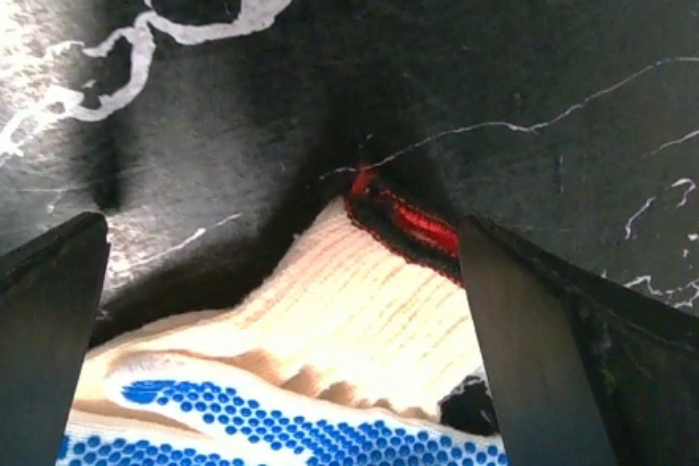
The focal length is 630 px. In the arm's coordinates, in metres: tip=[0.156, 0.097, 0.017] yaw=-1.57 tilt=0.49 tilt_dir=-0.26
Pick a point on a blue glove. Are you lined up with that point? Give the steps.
Blue glove: pixel (210, 446)
Going straight down, the gripper lands at: (275, 202)
Error right in the picture ~ -0.020 m
Error up in the picture ~ -0.069 m
Picture right, in the arm's axes = (cos(yaw), sin(yaw)) = (cos(-1.57), sin(-1.57)) = (0.001, -1.000)
Picture up, in the arm's axes = (-sin(yaw), cos(yaw)) = (1.000, 0.001)
Move = error right * picture right + error up * picture up = -0.020 * (0.001, -1.000) + (-0.069) * (1.000, 0.001) = (-0.069, 0.020) m
Target = tip + move = (0.156, 0.097) + (-0.069, 0.020) = (0.087, 0.117) m
Length of the move = sqrt((-0.069)**2 + 0.020**2) = 0.072 m
Lined up (within 0.02 m)? 0.072 >= 0.02, so no
